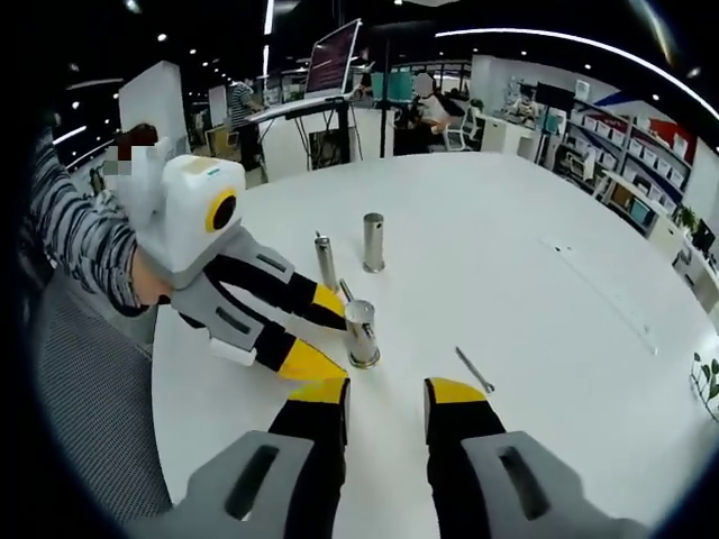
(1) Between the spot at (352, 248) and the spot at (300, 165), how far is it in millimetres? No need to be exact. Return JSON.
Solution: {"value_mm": 1807}
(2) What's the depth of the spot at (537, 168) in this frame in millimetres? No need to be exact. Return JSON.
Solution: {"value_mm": 681}
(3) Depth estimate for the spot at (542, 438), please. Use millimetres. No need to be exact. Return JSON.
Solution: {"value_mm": 122}
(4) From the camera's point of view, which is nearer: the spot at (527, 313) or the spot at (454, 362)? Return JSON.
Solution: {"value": "spot at (454, 362)"}
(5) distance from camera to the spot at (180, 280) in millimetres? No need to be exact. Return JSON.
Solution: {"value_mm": 104}
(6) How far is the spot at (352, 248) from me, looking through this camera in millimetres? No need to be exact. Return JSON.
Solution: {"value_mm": 298}
